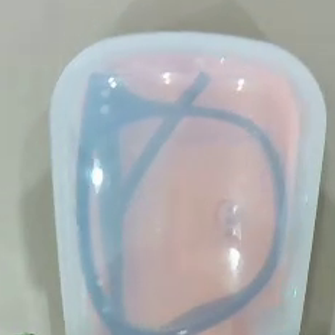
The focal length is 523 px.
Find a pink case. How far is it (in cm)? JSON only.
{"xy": [184, 218], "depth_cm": 13.2}
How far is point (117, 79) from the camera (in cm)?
12.0
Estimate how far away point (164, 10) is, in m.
0.121
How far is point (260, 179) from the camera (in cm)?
13.0
